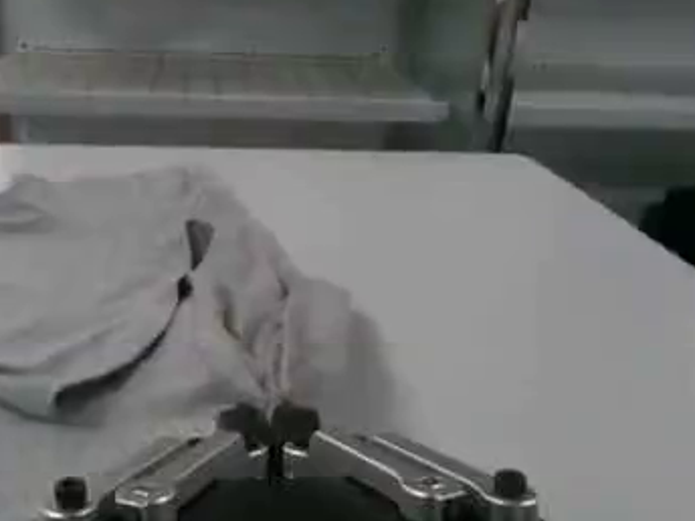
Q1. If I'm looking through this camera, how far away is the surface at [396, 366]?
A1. 36.0 centimeters

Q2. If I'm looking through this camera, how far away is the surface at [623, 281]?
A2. 48.4 centimeters

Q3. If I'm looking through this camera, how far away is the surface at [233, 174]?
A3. 62.0 centimeters

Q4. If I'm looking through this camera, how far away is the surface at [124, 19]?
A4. 145.1 centimeters

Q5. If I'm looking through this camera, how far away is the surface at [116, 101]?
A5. 115.0 centimeters

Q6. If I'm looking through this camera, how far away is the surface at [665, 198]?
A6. 166.1 centimeters

